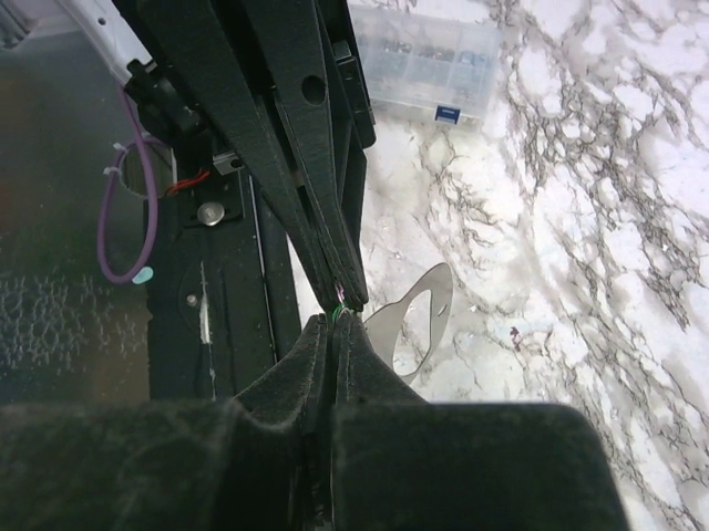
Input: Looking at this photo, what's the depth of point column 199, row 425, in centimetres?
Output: Roughly 3.2cm.
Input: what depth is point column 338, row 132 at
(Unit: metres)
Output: About 0.180m from the camera.
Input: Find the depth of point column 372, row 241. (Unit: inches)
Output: 18.7in from the camera.
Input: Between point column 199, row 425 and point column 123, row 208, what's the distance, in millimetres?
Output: It comes to 538mm.
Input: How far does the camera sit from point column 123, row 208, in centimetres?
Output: 49.7cm.
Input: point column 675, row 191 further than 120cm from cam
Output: No
